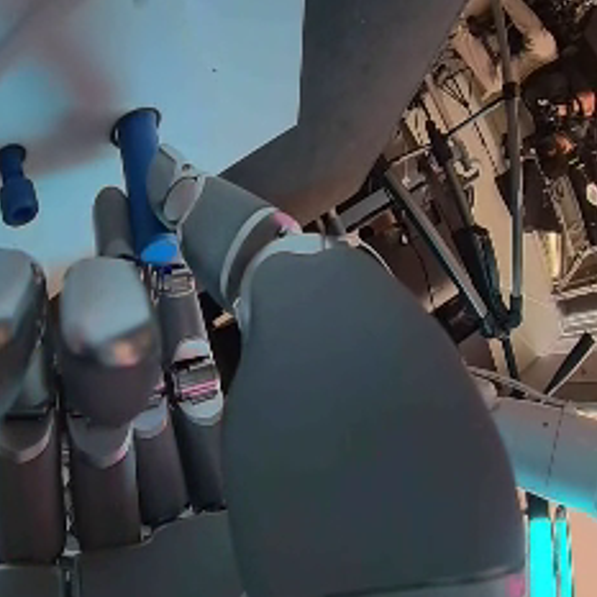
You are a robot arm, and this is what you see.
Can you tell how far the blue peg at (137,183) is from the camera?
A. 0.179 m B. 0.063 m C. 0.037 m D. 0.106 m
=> D
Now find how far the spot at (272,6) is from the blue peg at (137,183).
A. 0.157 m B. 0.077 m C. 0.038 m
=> B
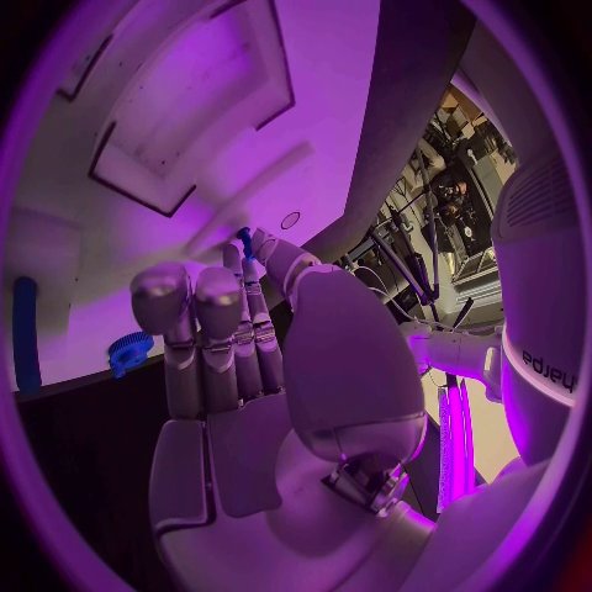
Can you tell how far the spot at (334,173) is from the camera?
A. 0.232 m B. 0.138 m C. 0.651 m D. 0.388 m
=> B
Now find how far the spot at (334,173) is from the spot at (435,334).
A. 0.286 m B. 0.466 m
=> B
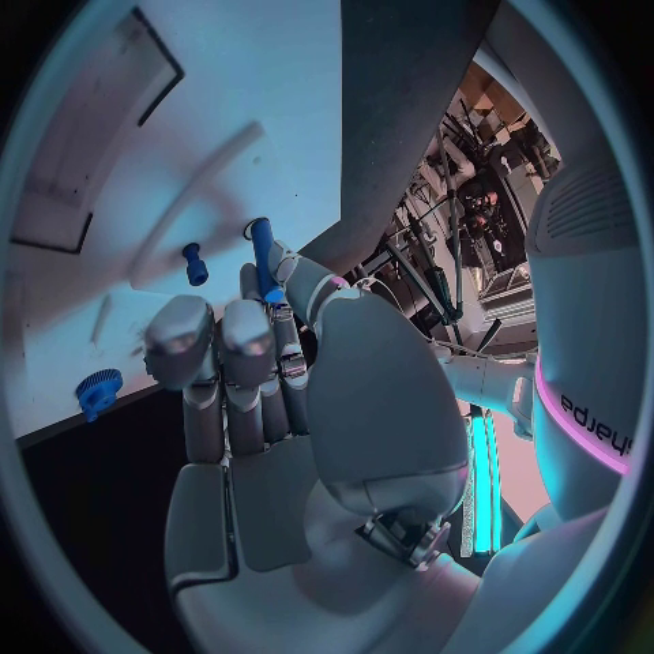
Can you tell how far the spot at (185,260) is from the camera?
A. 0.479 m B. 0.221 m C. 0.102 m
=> C
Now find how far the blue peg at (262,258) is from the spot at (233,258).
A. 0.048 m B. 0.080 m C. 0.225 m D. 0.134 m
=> A
